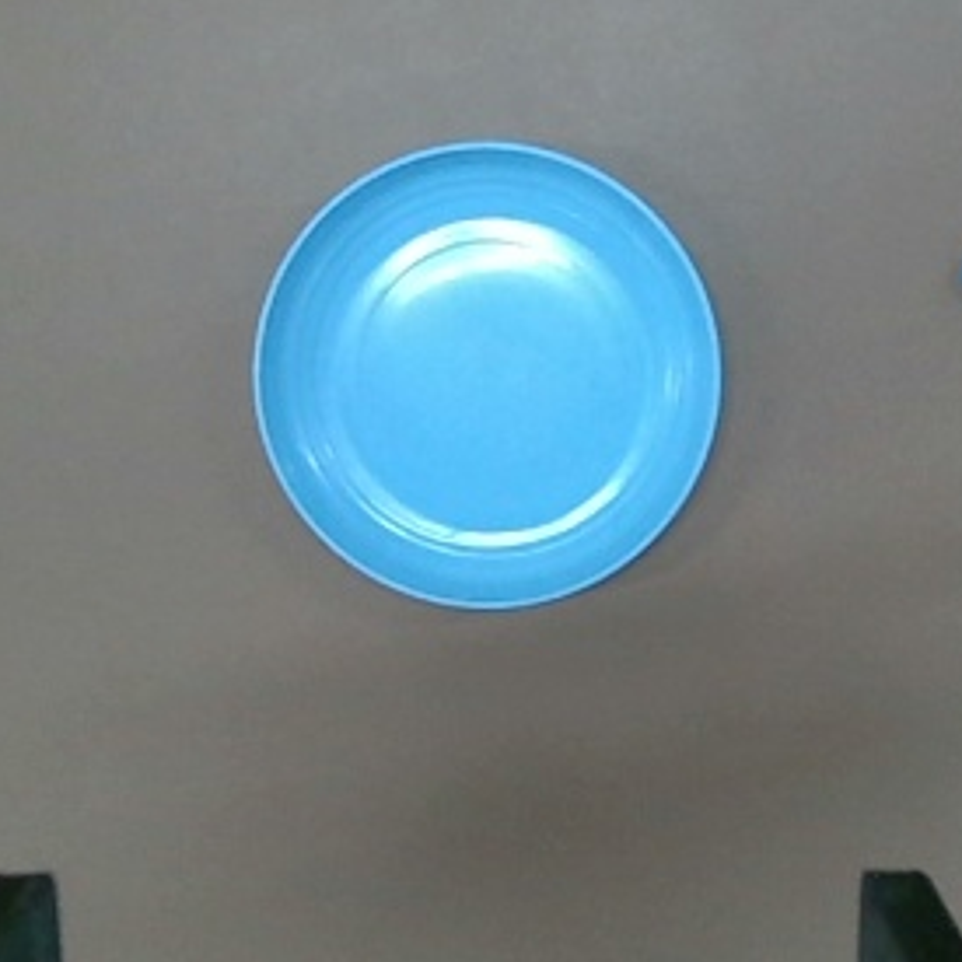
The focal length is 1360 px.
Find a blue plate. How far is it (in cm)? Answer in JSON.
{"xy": [487, 376], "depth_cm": 59.1}
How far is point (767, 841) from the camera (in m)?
0.610
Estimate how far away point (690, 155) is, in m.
0.589
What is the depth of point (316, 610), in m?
0.608
